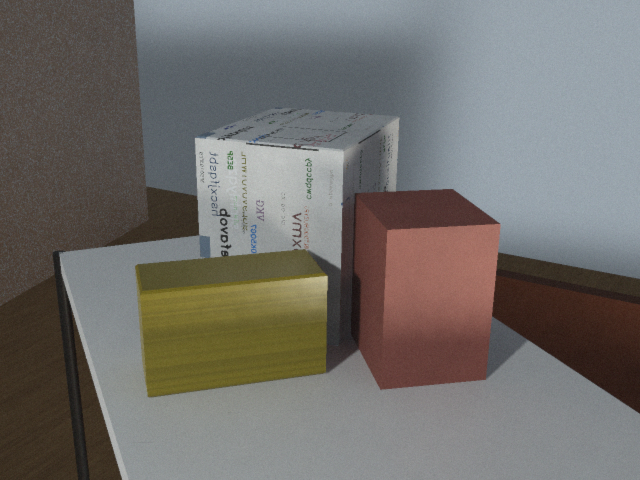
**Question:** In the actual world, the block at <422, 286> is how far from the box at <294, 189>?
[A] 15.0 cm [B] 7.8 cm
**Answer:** [B] 7.8 cm

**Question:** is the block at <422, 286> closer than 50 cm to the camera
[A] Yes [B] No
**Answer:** [A] Yes

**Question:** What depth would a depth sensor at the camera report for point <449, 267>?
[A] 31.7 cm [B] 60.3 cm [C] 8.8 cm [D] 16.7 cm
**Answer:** [A] 31.7 cm

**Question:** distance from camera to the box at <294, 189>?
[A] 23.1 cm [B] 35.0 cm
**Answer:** [B] 35.0 cm

